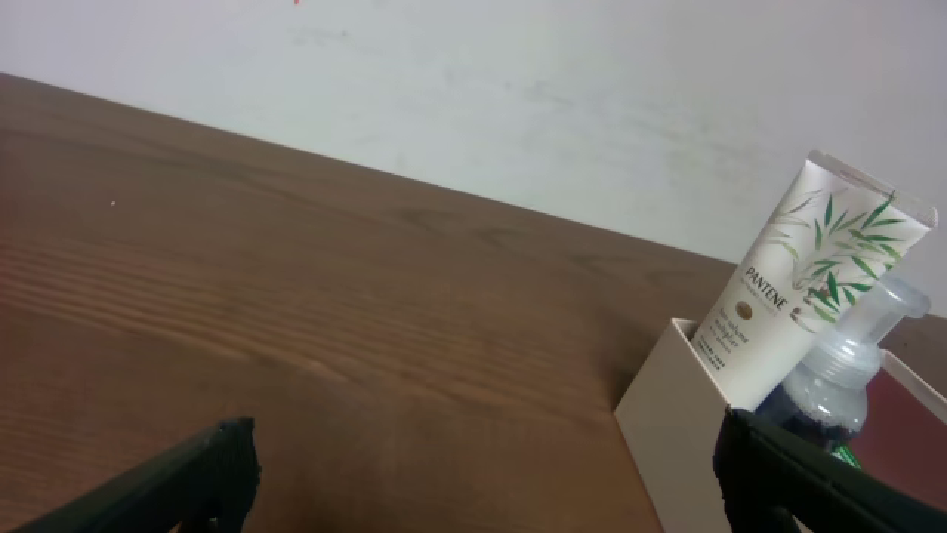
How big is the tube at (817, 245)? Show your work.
Actual size ≈ 12.0 cm
Endpoints: (703, 361), (880, 182)
Size in the image = √((880 - 703)² + (361 - 182)²) = 252 px
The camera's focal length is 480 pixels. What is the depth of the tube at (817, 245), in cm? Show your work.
Distance = focal length · actual size / size in the image = 480 · 12.0 / 252 = 22.9 cm
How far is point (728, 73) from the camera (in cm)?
53.4
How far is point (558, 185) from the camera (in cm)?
60.8
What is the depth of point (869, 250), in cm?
21.1
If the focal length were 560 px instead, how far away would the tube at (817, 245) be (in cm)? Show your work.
Distance = focal length · actual size / size in the image = 560 · 12.0 / 252 = 26.7 cm
